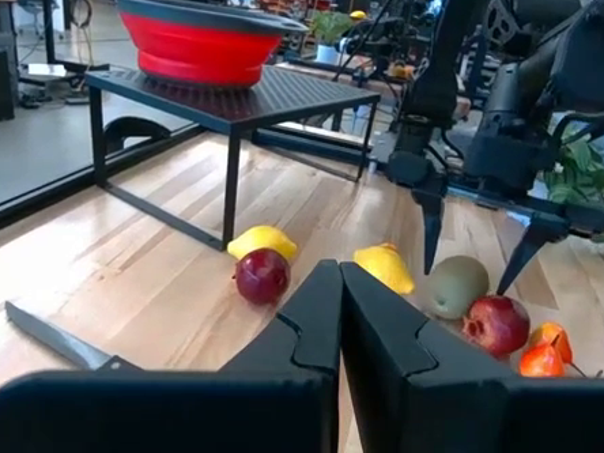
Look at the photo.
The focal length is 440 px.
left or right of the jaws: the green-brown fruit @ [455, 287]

Right

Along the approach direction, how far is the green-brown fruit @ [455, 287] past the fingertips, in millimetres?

246 mm

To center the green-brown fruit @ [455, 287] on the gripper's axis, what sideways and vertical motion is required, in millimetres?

130 mm right; 140 mm down

